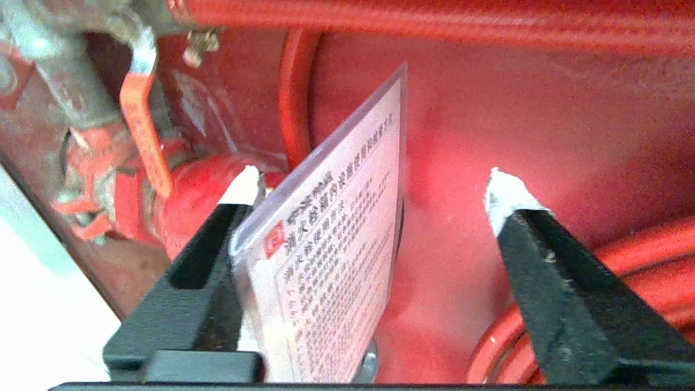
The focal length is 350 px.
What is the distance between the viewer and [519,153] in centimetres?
21.6

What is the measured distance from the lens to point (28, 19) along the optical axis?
0.21 meters

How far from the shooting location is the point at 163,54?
0.32 metres

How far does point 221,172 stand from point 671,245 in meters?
0.26

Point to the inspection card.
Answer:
[331,256]

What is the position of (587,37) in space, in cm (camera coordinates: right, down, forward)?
(8.2, -5.5, 11.9)

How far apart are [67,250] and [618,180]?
1.414 ft

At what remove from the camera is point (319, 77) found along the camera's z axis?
255 mm

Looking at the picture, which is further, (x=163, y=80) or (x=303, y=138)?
(x=163, y=80)

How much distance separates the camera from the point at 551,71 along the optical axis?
184mm

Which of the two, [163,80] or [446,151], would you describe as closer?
[446,151]

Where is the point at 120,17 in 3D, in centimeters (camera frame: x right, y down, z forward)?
(-10.9, -8.6, 16.3)

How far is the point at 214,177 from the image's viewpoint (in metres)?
0.23

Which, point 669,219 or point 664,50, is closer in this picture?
point 664,50

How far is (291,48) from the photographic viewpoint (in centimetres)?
22.1

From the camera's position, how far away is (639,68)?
0.543 feet

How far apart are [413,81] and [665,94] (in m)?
0.13

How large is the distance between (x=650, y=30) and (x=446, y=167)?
14.4cm
